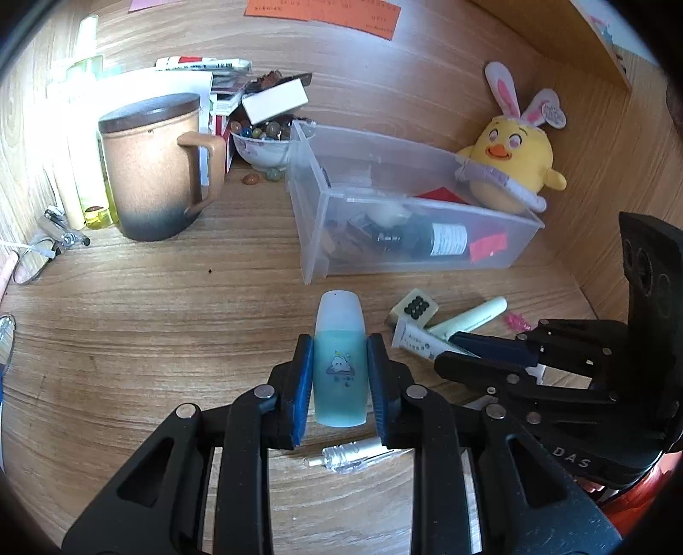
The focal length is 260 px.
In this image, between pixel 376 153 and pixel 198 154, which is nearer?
pixel 198 154

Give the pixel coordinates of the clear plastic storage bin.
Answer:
(410, 260)

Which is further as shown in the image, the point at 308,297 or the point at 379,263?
the point at 379,263

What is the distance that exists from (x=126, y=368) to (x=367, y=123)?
42.1 cm

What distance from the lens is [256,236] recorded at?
0.219m

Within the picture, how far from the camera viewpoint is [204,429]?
64 mm

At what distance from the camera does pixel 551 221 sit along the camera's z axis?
0.358m

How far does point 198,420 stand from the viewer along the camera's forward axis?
0.063 meters

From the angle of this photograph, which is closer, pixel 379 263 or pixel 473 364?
pixel 473 364

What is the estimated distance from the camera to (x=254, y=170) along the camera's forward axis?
30.2cm

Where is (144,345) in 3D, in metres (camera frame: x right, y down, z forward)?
(-0.124, 0.044, 0.127)

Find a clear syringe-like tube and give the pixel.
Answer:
[351, 457]

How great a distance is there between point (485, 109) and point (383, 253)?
0.413 meters

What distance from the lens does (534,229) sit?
227mm

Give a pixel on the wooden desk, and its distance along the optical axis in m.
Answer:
(170, 319), 0.145 m

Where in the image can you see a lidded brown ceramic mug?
[153,171]

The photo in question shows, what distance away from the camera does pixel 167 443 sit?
51 millimetres

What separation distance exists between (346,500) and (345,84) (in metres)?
0.442

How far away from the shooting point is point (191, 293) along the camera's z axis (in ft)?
0.536

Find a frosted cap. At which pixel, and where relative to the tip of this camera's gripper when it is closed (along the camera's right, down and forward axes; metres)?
(339, 311), offset (-0.001, -0.017, -0.001)

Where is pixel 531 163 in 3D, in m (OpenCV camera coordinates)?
(0.292, -0.174, 0.298)

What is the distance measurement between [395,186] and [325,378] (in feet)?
0.942
